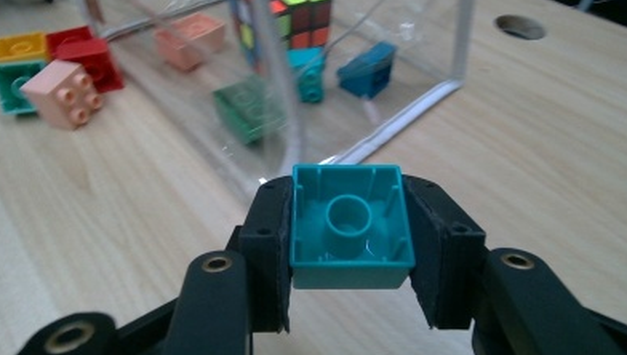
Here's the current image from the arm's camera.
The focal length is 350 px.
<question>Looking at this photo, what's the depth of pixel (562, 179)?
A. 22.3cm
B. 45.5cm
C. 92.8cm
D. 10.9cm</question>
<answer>A</answer>
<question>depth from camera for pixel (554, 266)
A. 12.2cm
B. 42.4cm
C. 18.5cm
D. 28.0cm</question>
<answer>C</answer>
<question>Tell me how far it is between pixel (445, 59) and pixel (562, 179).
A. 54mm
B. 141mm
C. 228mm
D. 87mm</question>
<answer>B</answer>
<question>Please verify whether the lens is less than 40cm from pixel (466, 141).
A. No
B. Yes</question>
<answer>B</answer>
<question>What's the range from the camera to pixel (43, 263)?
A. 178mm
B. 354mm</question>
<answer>A</answer>
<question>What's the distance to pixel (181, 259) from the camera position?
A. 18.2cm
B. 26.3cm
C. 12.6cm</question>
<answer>A</answer>
